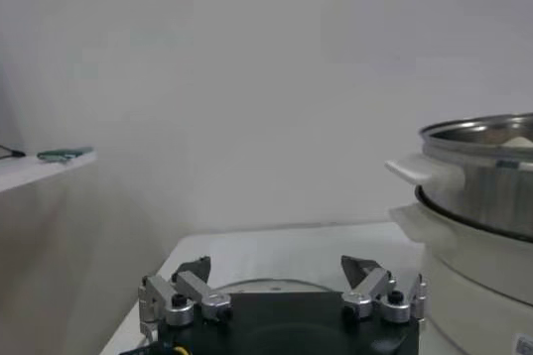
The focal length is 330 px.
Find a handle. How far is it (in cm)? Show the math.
Position in the image: (421, 170)
Edge pixels: (385, 165), (464, 175)
Apparent size = √((464 - 385)² + (175 - 165)²) = 80 px
True size ≈ 7.8 cm
Depth = focal length · true size / apparent size = 330 · 7.8 / 80 = 32.2 cm
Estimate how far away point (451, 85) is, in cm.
60.9
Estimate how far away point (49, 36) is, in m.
0.642
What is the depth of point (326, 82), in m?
0.624
